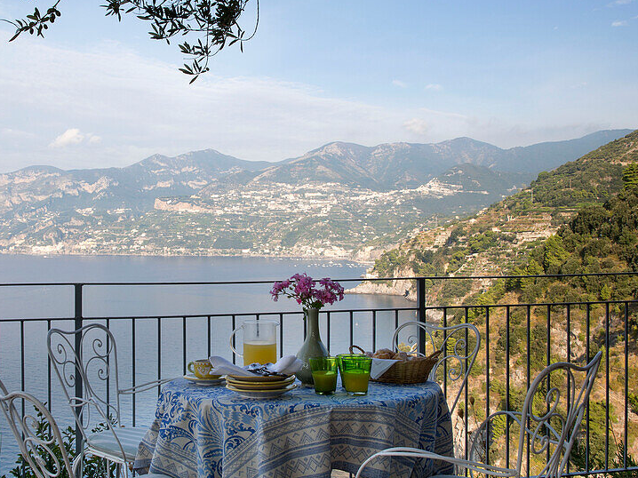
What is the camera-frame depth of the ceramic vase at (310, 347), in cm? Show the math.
Opposite edges: (319, 309), (302, 384)
Actual size across the view ≈ 27.9 cm
Size in the image = √((319 - 302)² + (384 - 309)²) = 77 px
Focal length ≈ 590 px
Distance = focal length × actual size / size in the image = 590 × 27.9 / 77 = 213.8 cm
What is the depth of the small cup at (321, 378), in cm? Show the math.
Opposite edges: (324, 356), (324, 395)
Actual size across the view ≈ 12.8 cm
Size in the image = 395 - 356 = 39 px
Distance = focal length × actual size / size in the image = 590 × 12.8 / 39 = 193.6 cm
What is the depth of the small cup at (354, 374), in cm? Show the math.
Opposite edges: (354, 354), (354, 395)
Actual size across the view ≈ 13.2 cm
Size in the image = 395 - 354 = 41 px
Distance = focal length × actual size / size in the image = 590 × 13.2 / 41 = 190.0 cm
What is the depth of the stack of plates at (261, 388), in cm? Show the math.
Opposite edges: (225, 385), (297, 385)
Actual size across the view ≈ 22.9 cm
Size in the image = 297 - 225 = 72 px
Distance = focal length × actual size / size in the image = 590 × 22.9 / 72 = 187.7 cm
